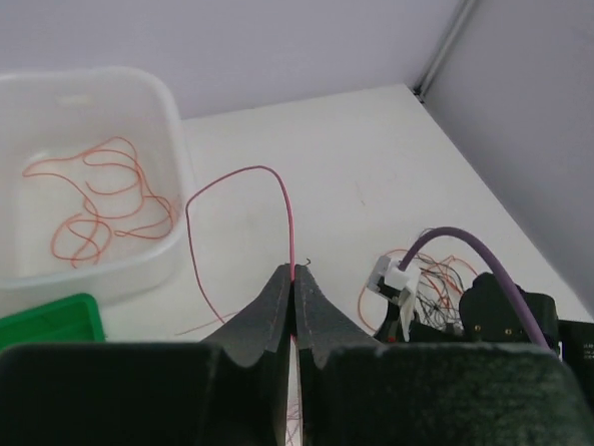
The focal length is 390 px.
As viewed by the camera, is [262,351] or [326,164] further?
[326,164]

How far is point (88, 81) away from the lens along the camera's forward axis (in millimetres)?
612

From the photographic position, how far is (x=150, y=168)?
686 millimetres

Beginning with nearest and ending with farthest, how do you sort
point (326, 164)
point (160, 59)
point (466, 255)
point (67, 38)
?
1. point (67, 38)
2. point (160, 59)
3. point (466, 255)
4. point (326, 164)

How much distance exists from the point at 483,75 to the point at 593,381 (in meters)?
0.734

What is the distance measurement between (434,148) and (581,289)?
408mm

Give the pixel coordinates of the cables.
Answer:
(439, 272)

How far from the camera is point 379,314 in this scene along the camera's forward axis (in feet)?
2.079

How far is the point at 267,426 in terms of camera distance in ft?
0.201

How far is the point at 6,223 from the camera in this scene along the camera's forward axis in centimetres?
56.8

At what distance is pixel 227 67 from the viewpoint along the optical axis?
28.73 inches

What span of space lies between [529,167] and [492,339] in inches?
25.51

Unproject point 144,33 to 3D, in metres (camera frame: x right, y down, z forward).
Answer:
(-0.240, -0.295, 0.608)

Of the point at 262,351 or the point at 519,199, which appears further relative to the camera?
the point at 519,199

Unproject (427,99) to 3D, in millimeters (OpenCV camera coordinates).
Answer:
(333, -319, 1030)

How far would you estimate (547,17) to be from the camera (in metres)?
0.721

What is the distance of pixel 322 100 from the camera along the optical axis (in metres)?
0.901

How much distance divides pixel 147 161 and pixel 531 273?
0.738 meters
